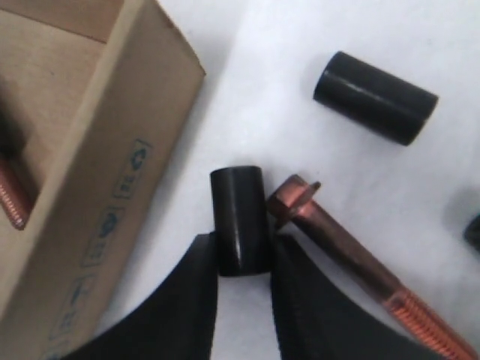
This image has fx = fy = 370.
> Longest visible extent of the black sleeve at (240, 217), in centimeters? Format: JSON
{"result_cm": 3.1}
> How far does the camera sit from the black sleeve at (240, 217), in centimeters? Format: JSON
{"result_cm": 10.8}
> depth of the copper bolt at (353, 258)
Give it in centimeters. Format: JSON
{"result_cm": 10.4}
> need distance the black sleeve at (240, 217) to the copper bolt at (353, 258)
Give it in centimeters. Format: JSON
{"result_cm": 3.4}
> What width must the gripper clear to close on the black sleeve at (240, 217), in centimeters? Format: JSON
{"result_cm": 1.6}
